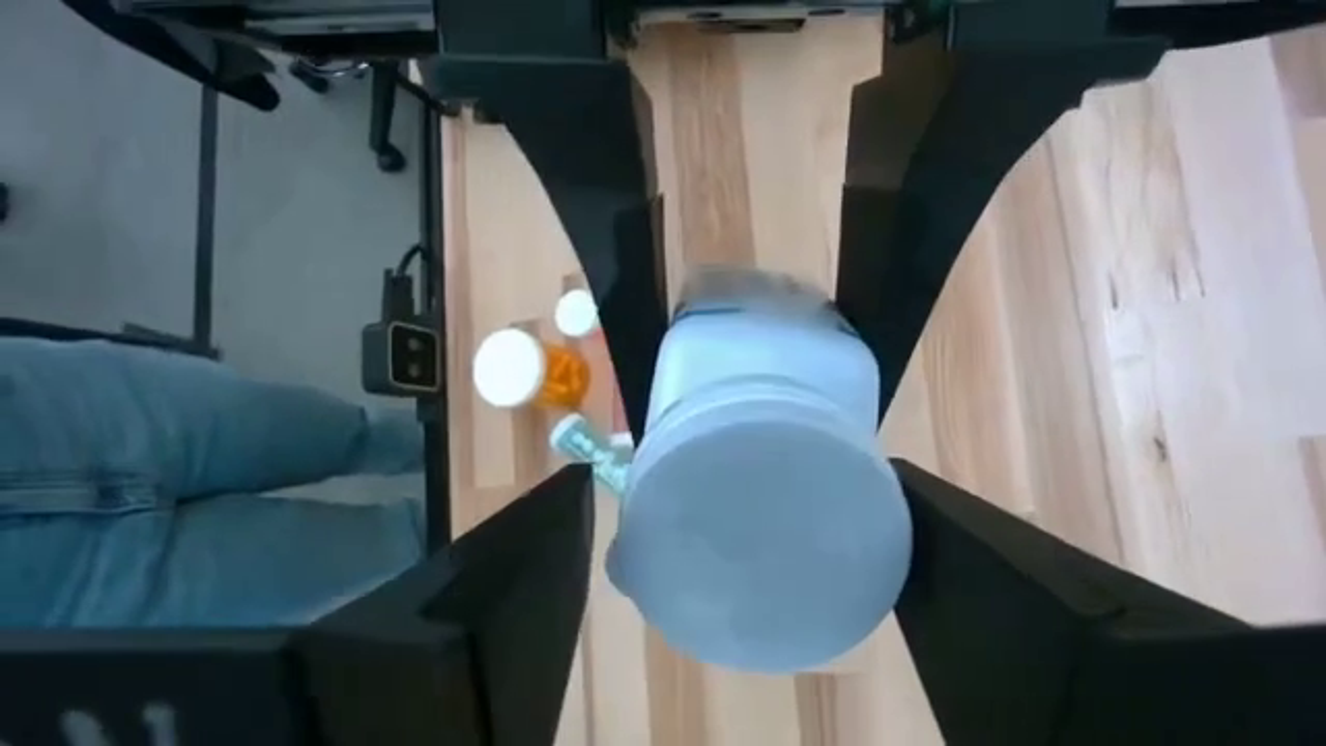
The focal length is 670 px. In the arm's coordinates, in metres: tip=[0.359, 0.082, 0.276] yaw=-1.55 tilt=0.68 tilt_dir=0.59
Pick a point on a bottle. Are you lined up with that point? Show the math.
Bottle: at (761, 541)
Going straight down, the gripper lands at: (733, 490)
Gap right in the image ≈ 0.009 m
Gap up in the image ≈ -0.007 m
Image right, in the arm's axes = (cos(yaw), sin(yaw)) = (cos(-1.55), sin(-1.55)) = (0.021, -1.000)
Image up, in the arm's axes = (-sin(yaw), cos(yaw)) = (1.000, 0.021)
Move = gap right * image right + gap up * image up = 0.009 * (0.021, -1.000) + (-0.007) * (1.000, 0.021) = (-0.007, -0.009) m
New position = tip + move = (0.359, 0.082) + (-0.007, -0.009) = (0.352, 0.073) m
Length of the move = sqrt((-0.007)^2 + (-0.009)^2) = 0.011 m
Lined up (within 0.02 m)? 0.011 < 0.02, so yes
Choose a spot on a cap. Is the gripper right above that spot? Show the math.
Cap: at (508, 359)
Going straight down, the gripper lands at: (733, 490)
Gap right in the image ≈ -0.197 m
Gap up in the image ≈ 0.081 m
Image right, in the arm's axes = (cos(yaw), sin(yaw)) = (cos(-1.55), sin(-1.55)) = (0.021, -1.000)
Image up, in the arm's axes = (-sin(yaw), cos(yaw)) = (1.000, 0.021)
Move = gap right * image right + gap up * image up = -0.197 * (0.021, -1.000) + 0.081 * (1.000, 0.021) = (0.077, 0.199) m
New position = tip + move = (0.359, 0.082) + (0.077, 0.199) = (0.436, 0.281) m
Length of the move = sqrt(0.077^2 + 0.199^2) = 0.213 m
Lined up (within 0.02 m)? 0.213 >= 0.02, so no
